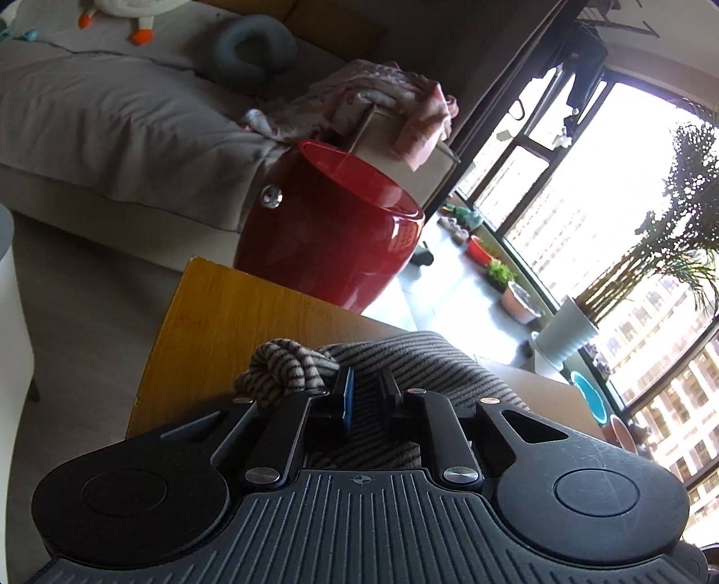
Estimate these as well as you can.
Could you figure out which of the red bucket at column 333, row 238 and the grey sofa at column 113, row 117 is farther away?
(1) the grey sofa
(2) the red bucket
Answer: 1
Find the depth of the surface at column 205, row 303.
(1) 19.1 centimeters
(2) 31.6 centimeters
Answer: 1
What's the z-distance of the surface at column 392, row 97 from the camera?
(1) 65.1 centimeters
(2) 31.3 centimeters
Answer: 1
